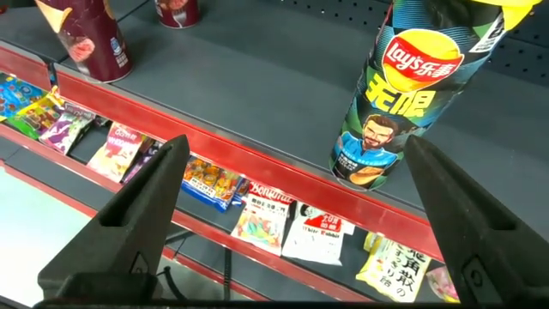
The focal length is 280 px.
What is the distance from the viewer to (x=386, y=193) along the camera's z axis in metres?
0.293

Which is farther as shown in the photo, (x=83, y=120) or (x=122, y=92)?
(x=83, y=120)

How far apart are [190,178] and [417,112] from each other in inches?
24.52

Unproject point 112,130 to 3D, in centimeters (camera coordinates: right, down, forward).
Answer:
(-45.0, -7.2, 78.9)

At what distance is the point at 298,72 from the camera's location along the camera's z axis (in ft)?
1.305

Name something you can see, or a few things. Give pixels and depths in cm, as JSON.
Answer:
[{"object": "teal chip can", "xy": [403, 94], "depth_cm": 18.2}]

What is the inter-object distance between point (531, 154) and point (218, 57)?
42.9 centimetres

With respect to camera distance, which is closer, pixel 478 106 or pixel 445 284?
pixel 478 106

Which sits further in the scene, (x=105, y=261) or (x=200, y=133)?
(x=200, y=133)

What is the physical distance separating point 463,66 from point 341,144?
0.119 meters

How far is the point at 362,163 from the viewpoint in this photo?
252 mm

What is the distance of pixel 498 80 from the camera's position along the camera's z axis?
436 millimetres

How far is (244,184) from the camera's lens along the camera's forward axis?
745 millimetres

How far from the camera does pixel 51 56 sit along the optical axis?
1.289 ft

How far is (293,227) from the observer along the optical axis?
2.209ft

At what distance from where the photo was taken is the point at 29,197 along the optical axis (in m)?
1.184

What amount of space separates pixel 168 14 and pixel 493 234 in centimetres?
46.6

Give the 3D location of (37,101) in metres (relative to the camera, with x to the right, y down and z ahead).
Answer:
(-0.711, -0.163, 0.849)
